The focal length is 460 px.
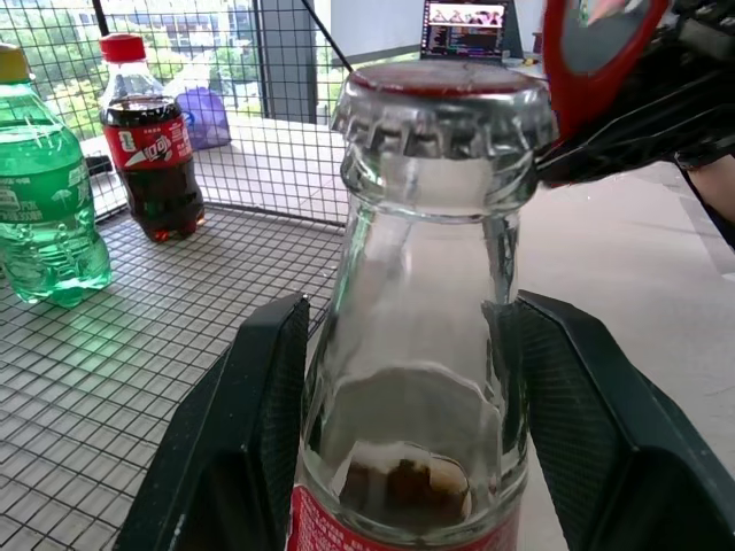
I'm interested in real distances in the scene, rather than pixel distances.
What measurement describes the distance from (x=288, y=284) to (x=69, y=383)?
0.475 feet

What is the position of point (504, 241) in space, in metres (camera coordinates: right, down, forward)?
(0.023, -0.007, 0.078)

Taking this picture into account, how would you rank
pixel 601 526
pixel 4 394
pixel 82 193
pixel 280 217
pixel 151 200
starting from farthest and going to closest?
pixel 280 217 → pixel 151 200 → pixel 82 193 → pixel 4 394 → pixel 601 526

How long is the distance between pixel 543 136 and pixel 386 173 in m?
0.03

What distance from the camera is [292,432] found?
85mm

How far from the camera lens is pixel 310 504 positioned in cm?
9.3

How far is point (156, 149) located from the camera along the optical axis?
1.102ft

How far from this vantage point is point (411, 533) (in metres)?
0.08

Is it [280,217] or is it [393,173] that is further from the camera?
[280,217]

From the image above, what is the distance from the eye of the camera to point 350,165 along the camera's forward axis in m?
0.08

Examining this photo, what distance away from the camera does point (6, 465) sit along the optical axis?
0.20 metres

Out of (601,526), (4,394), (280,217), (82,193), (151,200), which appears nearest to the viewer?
(601,526)

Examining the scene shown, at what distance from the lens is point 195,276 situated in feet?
1.11

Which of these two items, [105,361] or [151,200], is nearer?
[105,361]

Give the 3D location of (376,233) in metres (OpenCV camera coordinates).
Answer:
(0.001, -0.008, 0.080)

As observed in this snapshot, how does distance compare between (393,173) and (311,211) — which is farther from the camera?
(311,211)

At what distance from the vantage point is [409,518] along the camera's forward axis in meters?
0.08

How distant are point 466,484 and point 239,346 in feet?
0.16

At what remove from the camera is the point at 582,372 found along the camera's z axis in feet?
0.22

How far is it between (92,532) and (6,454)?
0.07 meters

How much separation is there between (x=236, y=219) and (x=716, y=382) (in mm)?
374

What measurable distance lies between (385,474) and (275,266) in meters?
0.28

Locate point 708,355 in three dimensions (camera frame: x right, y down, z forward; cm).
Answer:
(20.1, 4.5, 26.6)
